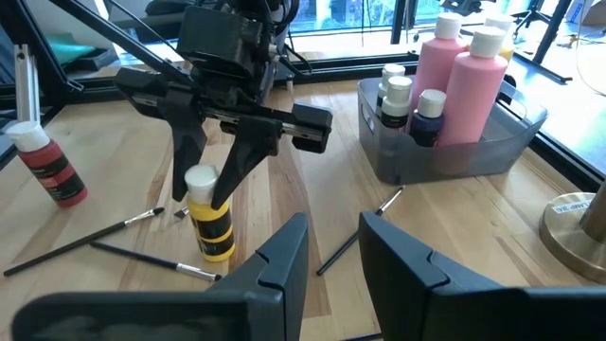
> Please tell me how long the red bottle is.
Best guess, 10.1 cm.
> what's the real distance the red bottle @ [44, 161] to the grey rectangular tray @ [454, 152]
I get 44.1 cm.
> Say the depth of the red bottle.
31.8 cm or so.
> What's the distance to the grey rectangular tray from the camera position?
Somewhere near 34.2 cm.
